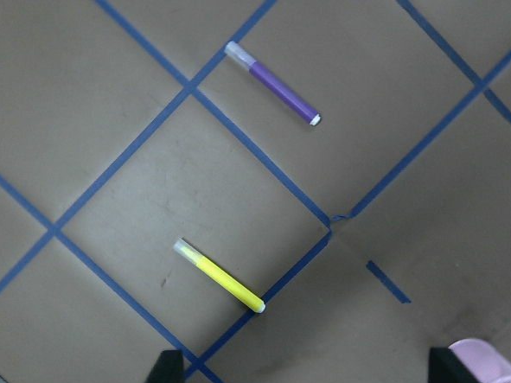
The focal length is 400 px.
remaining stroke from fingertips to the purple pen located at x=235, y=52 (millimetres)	314
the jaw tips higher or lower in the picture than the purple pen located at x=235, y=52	lower
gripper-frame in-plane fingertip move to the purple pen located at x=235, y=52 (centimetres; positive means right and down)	-5.9, -20.3
